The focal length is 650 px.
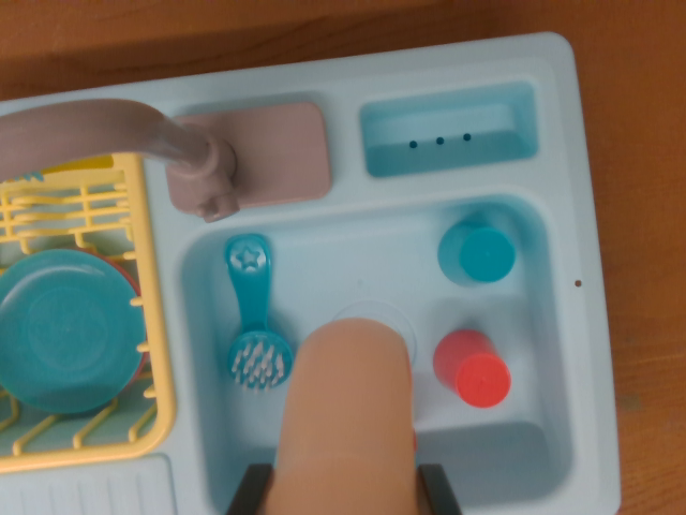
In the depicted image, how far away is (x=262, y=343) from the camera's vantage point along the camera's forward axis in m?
0.39

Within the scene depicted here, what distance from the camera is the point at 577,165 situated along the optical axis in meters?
0.35

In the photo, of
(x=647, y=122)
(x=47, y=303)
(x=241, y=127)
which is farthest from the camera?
(x=647, y=122)

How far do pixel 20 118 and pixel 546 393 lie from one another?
0.32 meters

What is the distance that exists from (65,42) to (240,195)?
212 mm

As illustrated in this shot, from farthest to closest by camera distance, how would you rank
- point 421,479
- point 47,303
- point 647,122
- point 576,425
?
point 647,122, point 47,303, point 576,425, point 421,479

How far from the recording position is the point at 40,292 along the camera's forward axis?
1.299ft

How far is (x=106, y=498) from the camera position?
0.36 meters

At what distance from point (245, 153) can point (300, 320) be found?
12.5cm

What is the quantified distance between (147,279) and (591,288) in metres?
0.23

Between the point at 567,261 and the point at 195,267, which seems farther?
the point at 195,267

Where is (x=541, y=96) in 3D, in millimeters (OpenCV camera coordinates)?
(102, -88, 345)

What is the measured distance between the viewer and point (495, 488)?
38.0 centimetres

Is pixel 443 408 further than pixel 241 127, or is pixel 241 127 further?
pixel 443 408

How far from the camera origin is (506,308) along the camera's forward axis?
0.41 meters

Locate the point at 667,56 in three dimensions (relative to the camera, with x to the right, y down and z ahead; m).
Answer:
(0.212, -0.138, 0.438)

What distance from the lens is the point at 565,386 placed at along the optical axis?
0.36 m

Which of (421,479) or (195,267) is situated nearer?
(421,479)

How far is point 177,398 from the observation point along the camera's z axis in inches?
13.96

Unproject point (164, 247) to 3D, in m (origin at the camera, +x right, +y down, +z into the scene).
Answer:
(-0.098, -0.009, 0.350)

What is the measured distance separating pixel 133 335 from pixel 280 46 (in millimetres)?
212

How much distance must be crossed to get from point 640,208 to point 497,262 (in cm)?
14.8

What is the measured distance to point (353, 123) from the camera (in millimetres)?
346
